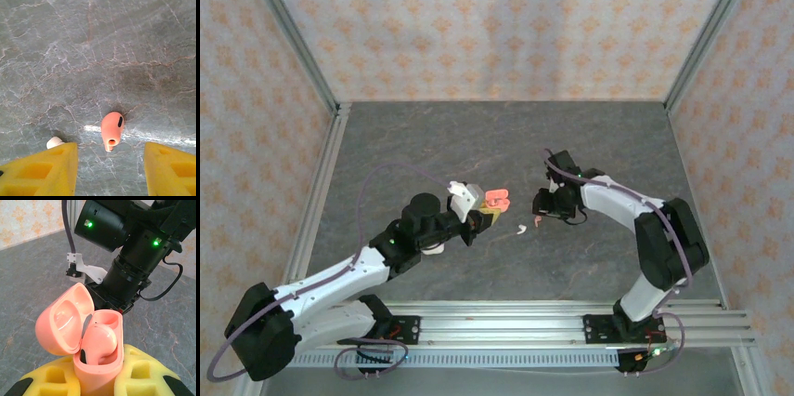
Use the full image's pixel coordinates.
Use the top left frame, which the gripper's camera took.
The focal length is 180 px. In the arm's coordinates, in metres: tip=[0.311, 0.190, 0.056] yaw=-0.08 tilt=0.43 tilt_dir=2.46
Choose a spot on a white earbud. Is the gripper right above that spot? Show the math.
White earbud: at (54, 141)
Spot straight below the gripper: (126, 126)
Error right in the picture: about -0.057 m
Error up in the picture: about -0.024 m
Picture right, in the arm's axes = (cos(yaw), sin(yaw)) = (cos(-0.08), sin(-0.08)) = (0.997, -0.080)
Picture up, in the arm's axes = (-sin(yaw), cos(yaw)) = (0.080, 0.997)
Move = error right * picture right + error up * picture up = -0.057 * (0.997, -0.080) + (-0.024) * (0.080, 0.997) = (-0.059, -0.019) m
New position = tip + move = (0.311, 0.190) + (-0.059, -0.019) = (0.252, 0.171) m
Length of the move = sqrt((-0.059)^2 + (-0.019)^2) = 0.062 m
Lined up (within 0.02 m)? 0.062 >= 0.02, so no
